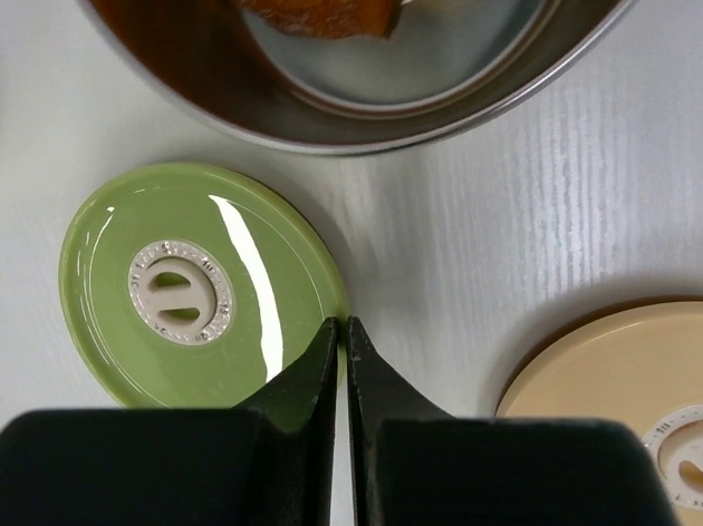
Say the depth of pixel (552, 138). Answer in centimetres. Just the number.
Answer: 12.9
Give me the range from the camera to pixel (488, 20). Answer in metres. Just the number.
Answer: 0.122
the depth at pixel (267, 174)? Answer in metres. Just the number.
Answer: 0.152
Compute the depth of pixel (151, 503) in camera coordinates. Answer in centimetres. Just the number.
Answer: 3.0
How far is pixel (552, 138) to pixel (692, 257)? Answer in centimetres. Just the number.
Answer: 5.6
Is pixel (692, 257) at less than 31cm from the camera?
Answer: yes
